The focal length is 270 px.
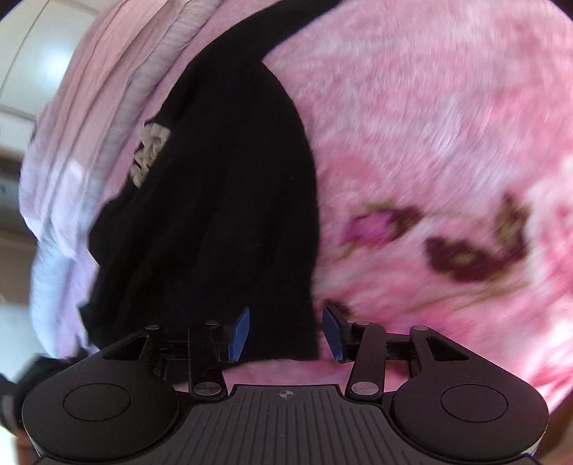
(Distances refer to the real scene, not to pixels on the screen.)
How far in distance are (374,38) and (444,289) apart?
0.835 ft

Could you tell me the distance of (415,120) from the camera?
0.567 feet

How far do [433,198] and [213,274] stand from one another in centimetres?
19.7

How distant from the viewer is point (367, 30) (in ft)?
0.681

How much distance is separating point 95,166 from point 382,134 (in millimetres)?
671

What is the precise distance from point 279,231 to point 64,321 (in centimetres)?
105.6

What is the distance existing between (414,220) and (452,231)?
2.8 centimetres

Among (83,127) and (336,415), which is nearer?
(336,415)

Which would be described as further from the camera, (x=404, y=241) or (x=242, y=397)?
(x=404, y=241)

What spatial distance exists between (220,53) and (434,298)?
376 millimetres

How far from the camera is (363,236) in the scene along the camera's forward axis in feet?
0.603

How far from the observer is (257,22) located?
0.264 meters

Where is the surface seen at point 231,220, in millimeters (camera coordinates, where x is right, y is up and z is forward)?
(-52, 28, 241)

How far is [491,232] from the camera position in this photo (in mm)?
133

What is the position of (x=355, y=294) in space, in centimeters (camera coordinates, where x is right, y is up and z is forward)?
(4.8, -3.1, 18.1)

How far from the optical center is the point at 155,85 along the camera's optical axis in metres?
0.487

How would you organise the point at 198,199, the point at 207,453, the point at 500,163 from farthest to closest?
1. the point at 198,199
2. the point at 500,163
3. the point at 207,453

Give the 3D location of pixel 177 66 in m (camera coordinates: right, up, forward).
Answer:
(-0.260, 0.433, 0.477)

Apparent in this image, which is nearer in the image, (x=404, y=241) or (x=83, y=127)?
(x=404, y=241)

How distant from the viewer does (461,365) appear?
0.060m

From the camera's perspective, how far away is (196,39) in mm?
453

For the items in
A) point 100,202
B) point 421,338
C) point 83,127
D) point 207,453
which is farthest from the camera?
point 100,202

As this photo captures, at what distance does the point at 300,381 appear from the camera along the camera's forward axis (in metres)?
0.193
